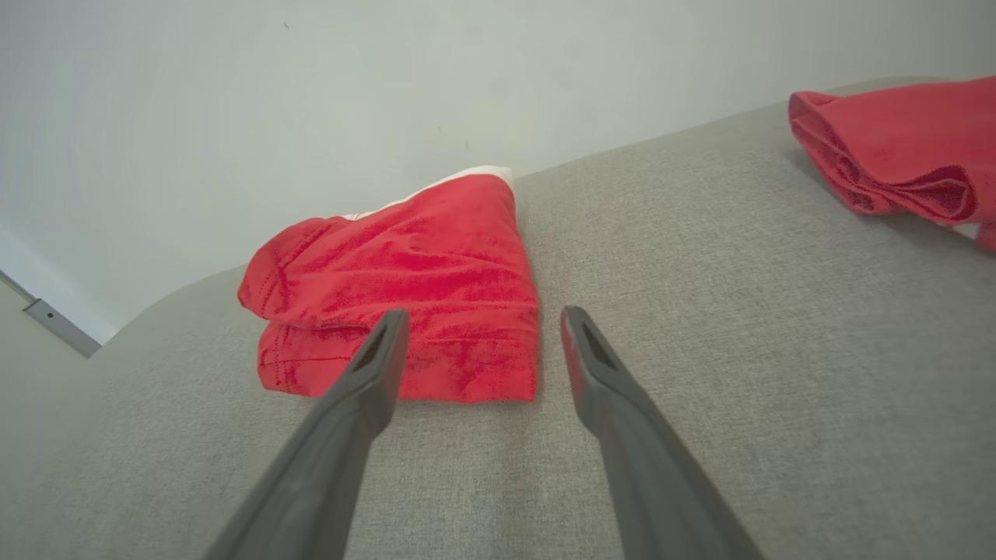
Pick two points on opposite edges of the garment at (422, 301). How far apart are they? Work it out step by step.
Real size: about 15.7 cm
Edges: (260, 337), (530, 278)
Size in the image = sqrt((530 - 260)^2 + (337 - 278)^2) = 276 px
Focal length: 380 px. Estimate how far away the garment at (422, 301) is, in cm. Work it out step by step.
Depth = focal length * real size / size in the image = 380 * 15.7 / 276 = 21.6 cm
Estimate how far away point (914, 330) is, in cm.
14.6
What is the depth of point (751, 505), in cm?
12.8
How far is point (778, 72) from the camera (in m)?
0.476
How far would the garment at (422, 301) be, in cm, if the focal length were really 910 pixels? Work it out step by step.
Depth = focal length * real size / size in the image = 910 * 15.7 / 276 = 51.8 cm
